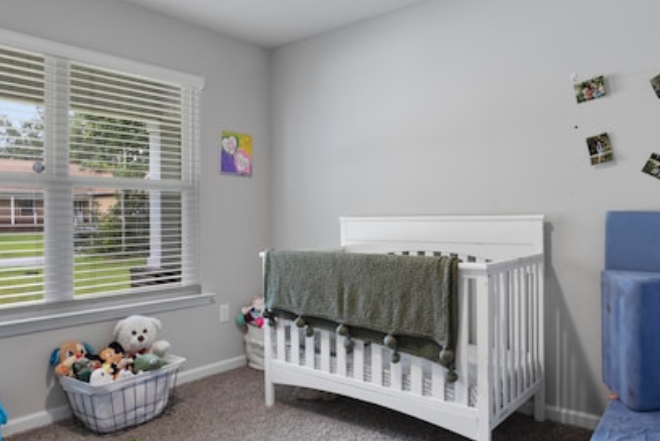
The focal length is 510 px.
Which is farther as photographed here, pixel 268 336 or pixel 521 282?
pixel 268 336

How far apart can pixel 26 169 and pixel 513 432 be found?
260 cm

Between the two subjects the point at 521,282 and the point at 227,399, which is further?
the point at 227,399

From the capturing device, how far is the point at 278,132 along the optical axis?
360 centimetres

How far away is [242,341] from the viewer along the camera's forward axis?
345 centimetres

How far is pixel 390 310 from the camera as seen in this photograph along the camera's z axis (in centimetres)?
216

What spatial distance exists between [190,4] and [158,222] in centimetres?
127

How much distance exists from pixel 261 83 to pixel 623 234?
2455 mm

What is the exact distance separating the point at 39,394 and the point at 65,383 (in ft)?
0.64

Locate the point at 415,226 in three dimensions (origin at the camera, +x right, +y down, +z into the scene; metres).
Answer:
(0.48, 0.03, 2.85)

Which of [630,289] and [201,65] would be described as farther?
[201,65]

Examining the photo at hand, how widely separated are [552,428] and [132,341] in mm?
2104

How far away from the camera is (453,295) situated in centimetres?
202

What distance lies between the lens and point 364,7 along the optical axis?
2921mm

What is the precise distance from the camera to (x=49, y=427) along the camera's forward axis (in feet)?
8.13

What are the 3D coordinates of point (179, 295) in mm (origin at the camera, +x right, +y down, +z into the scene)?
(-915, 455, 3116)

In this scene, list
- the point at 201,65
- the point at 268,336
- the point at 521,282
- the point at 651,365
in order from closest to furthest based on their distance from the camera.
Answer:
the point at 651,365 < the point at 521,282 < the point at 268,336 < the point at 201,65

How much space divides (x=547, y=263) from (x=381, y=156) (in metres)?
1.12

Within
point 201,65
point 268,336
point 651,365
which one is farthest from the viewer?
point 201,65

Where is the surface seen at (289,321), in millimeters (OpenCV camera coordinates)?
(-206, 511, 2604)

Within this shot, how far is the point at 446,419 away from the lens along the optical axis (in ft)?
6.77

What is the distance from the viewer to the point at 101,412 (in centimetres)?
236

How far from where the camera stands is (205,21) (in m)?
3.11
